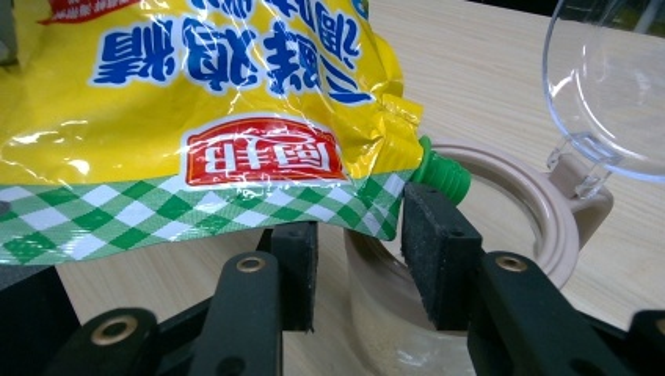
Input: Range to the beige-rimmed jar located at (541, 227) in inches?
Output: 4.6 in
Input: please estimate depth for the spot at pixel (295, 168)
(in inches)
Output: 3.3 in
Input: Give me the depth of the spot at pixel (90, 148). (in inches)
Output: 3.0 in
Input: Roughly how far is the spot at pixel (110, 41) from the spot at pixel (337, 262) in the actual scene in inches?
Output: 6.7 in
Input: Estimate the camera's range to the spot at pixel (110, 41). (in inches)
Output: 3.2 in
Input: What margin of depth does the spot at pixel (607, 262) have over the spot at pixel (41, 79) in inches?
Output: 4.9 in
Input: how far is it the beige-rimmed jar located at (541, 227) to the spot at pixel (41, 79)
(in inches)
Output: 5.9 in
